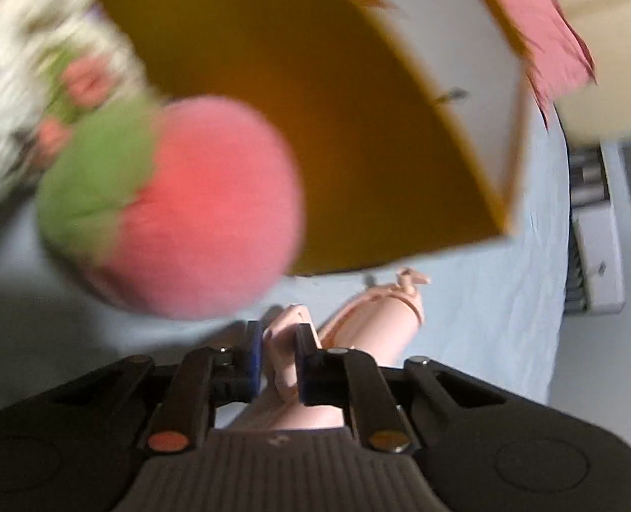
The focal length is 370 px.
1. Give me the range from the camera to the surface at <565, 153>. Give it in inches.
40.3 inches
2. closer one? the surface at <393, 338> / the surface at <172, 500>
The surface at <172, 500>
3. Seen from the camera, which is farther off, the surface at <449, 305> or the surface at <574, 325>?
The surface at <574, 325>
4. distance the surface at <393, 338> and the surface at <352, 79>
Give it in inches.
5.2 inches
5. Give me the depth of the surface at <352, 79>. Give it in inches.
4.0 inches
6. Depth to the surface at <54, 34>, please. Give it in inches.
3.3 inches
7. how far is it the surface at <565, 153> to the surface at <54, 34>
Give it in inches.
53.0 inches
